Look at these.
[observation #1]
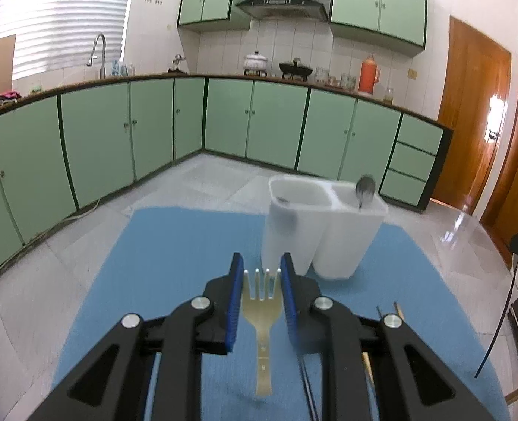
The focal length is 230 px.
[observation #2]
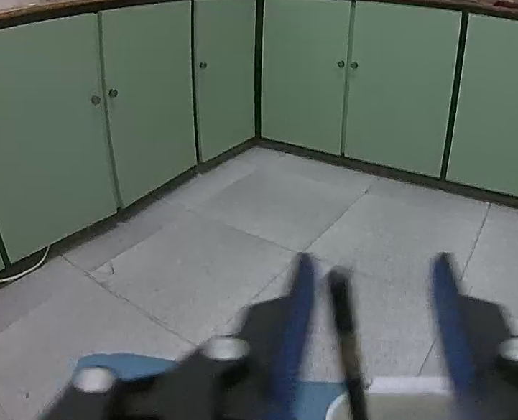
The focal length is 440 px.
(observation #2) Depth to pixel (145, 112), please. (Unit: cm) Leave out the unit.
154.7
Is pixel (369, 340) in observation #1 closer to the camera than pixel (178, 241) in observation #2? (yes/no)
yes
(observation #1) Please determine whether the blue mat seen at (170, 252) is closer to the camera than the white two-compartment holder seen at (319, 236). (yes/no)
no
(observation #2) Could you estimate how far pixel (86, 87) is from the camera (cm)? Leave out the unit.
130.3
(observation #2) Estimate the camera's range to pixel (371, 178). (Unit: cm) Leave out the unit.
184.7
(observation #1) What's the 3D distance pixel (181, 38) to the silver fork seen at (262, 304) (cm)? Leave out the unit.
270.8
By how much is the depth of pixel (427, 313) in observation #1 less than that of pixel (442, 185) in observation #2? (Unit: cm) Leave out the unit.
147.1
